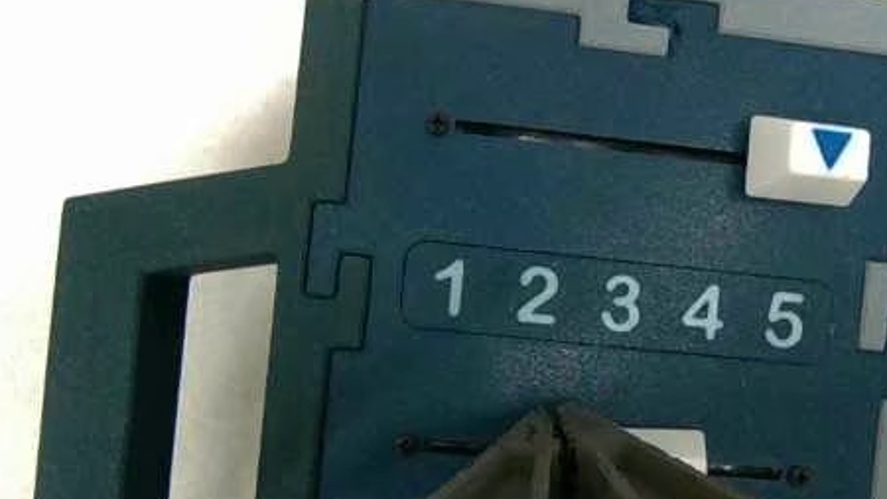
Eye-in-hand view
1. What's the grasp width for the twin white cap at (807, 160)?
around 1.9 centimeters
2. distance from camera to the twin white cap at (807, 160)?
around 13.7 centimeters
